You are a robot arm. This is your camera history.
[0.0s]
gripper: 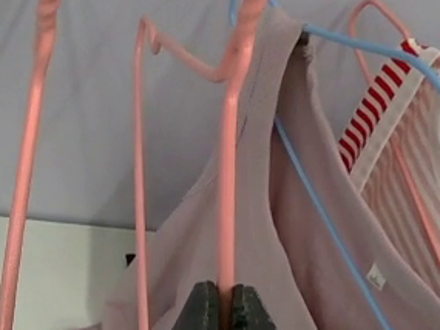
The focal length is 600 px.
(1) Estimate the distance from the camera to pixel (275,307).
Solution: approx. 368mm
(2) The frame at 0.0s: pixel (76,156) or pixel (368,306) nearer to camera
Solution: pixel (368,306)
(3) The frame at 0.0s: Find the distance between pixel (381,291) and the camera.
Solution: approx. 306mm
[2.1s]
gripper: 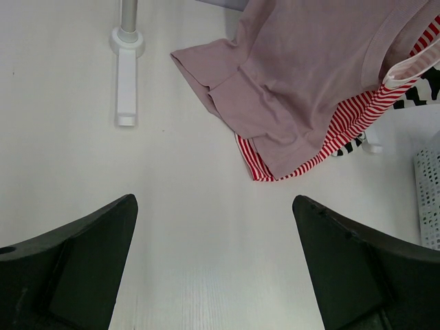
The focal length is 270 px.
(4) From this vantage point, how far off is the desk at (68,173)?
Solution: approx. 390mm
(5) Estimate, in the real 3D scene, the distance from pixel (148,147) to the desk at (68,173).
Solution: approx. 122mm
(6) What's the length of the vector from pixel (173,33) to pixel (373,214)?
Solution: approx. 546mm
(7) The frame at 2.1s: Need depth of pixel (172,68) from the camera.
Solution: approx. 520mm
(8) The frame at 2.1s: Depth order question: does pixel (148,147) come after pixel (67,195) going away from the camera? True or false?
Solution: true
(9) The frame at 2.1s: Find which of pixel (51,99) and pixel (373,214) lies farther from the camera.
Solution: pixel (373,214)
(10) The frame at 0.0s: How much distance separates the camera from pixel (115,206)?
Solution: approx. 625mm
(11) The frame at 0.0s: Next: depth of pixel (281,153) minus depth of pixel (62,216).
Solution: approx. -270mm
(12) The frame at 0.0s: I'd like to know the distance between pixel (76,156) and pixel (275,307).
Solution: approx. 264mm
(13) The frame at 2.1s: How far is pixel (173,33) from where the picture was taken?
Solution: approx. 557mm
